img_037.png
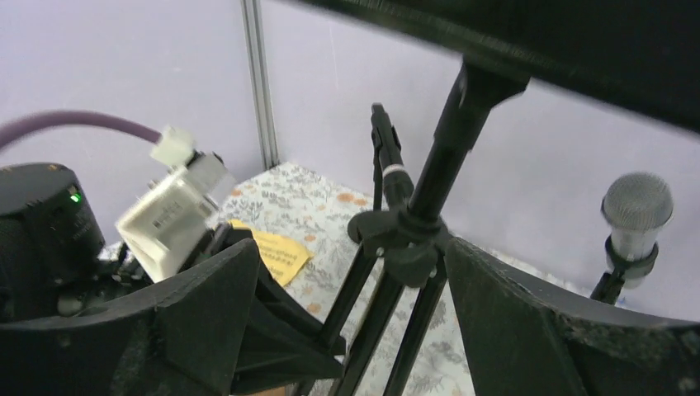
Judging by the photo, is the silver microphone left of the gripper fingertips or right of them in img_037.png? Right
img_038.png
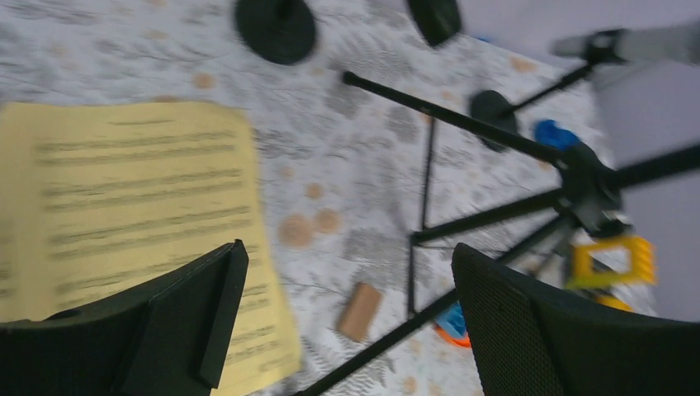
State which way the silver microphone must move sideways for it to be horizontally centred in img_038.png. Left
